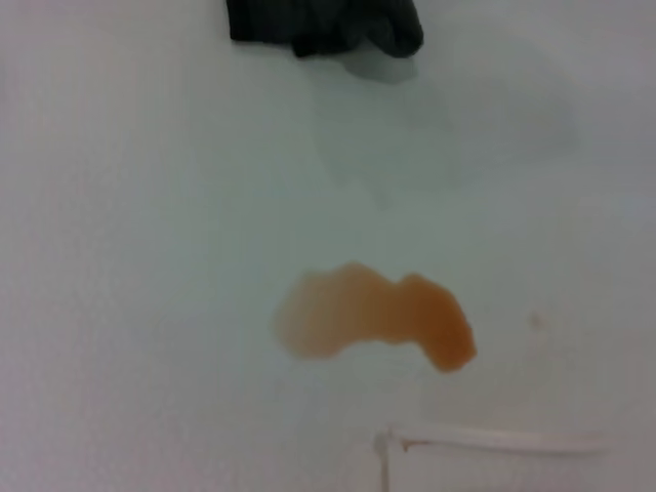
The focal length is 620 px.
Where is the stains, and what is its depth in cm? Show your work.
Pixel: (373, 315)
Opposite edges: (282, 304), (468, 324)
Span in pixels = √((468 − 282)² + (324 − 304)²) = 187 px
True span ≈ 7.1 cm
Distance from the camera = focal length × true span ÷ span in pixels = 620 × 7.1 ÷ 187 = 23.5 cm
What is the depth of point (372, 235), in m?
0.23
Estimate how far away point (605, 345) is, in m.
0.24
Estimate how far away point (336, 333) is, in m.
0.22
